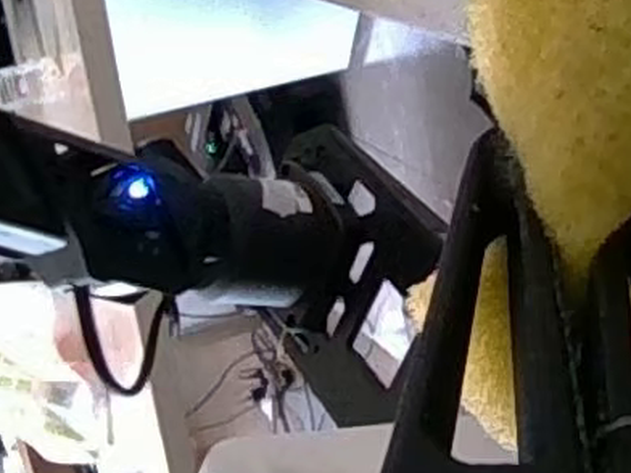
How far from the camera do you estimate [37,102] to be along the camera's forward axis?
5.102 feet

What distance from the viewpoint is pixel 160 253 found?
643 millimetres

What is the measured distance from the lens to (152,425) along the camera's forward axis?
5.163 feet

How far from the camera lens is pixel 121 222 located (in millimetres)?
631

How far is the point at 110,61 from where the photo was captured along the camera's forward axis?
1.31 m

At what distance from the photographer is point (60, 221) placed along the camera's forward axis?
612mm

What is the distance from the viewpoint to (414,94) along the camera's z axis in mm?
2398

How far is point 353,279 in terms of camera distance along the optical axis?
71.5 cm

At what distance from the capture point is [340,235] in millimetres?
712
